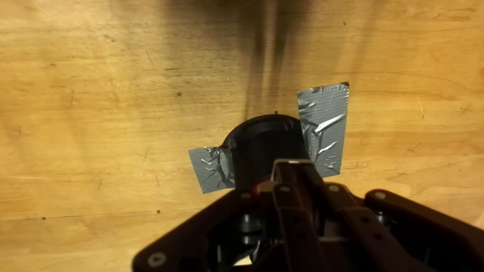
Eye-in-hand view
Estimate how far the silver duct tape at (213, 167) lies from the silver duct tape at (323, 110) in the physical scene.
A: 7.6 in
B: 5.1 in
B
